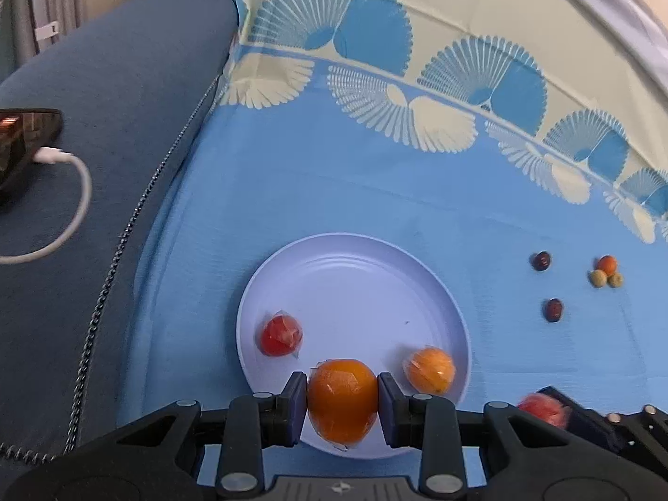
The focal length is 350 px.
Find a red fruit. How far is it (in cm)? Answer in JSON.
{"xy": [282, 333], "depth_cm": 25.5}
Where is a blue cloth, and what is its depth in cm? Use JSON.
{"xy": [272, 176], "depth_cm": 37.3}
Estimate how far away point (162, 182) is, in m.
0.30
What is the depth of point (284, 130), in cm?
42.3
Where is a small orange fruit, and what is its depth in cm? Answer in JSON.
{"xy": [342, 390], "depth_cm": 13.6}
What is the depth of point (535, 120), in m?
0.56
